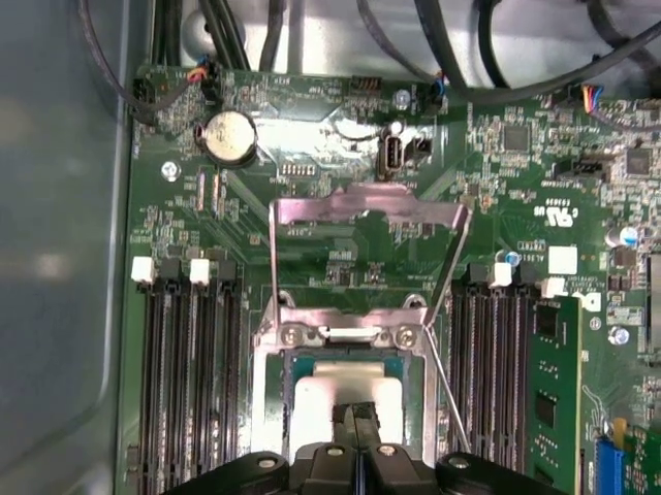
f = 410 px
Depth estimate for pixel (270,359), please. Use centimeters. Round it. 16cm
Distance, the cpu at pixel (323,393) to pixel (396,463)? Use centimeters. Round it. 6cm
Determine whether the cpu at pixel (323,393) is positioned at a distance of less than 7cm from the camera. no
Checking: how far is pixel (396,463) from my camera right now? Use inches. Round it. 4in
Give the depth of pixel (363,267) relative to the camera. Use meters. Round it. 0.17m
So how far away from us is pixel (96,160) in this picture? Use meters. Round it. 0.14m
